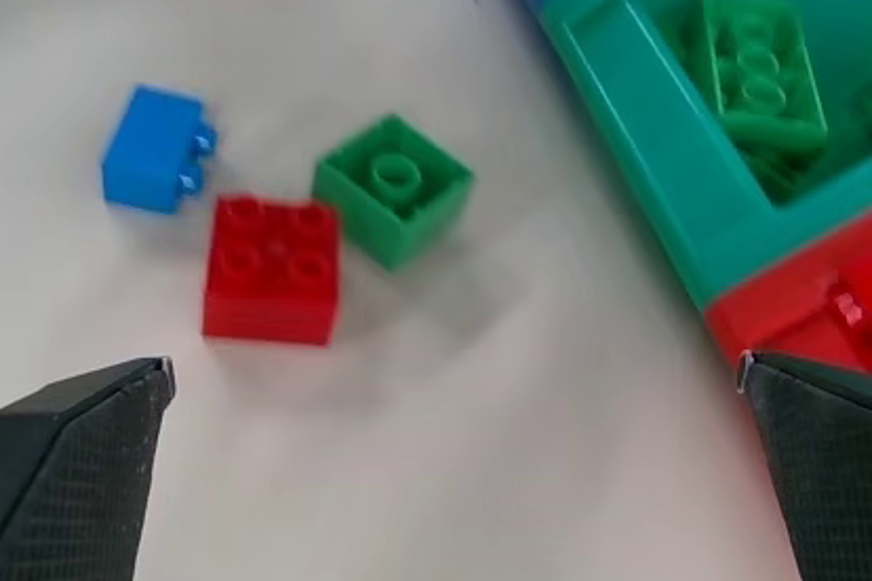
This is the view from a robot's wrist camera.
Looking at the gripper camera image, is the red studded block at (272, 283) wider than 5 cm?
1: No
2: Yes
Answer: 1: No
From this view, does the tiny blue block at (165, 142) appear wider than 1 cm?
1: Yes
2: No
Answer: 1: Yes
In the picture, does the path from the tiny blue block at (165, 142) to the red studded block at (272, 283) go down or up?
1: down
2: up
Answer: 1: down
